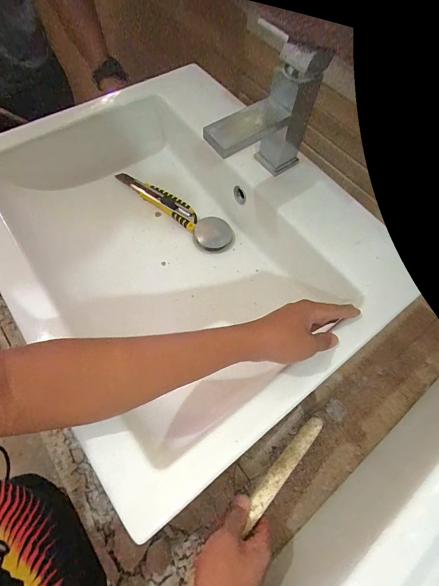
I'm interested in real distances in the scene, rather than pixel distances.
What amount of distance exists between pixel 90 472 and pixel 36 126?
0.540 m

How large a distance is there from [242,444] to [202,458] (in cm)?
4.0

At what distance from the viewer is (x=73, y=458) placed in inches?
16.43

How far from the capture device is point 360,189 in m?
0.570

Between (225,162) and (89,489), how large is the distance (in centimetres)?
51.4

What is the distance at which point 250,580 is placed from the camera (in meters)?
0.279

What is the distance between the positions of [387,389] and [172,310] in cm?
37.1

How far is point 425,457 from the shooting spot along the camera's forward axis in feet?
1.094

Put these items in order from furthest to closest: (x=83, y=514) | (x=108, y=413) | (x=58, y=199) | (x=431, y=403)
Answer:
(x=58, y=199) → (x=431, y=403) → (x=83, y=514) → (x=108, y=413)

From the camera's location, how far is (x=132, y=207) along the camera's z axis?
0.545 metres

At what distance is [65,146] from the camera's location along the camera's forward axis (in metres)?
0.536

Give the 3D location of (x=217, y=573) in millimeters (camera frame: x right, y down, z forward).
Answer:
(-2, 258, 277)

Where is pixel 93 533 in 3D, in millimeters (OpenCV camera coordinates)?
(-159, 304, 382)

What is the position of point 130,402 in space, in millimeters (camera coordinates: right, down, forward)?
(-82, 101, 279)

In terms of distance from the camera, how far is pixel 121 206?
0.546 m

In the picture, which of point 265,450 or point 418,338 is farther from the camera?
point 418,338

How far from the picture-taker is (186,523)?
39.7 centimetres

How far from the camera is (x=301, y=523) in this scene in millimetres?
397

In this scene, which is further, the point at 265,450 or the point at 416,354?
the point at 416,354

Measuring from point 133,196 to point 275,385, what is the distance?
42.1cm

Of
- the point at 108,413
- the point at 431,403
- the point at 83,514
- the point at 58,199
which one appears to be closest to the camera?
the point at 108,413

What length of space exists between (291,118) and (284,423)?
1.394 feet

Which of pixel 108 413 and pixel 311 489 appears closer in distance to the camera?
pixel 108 413
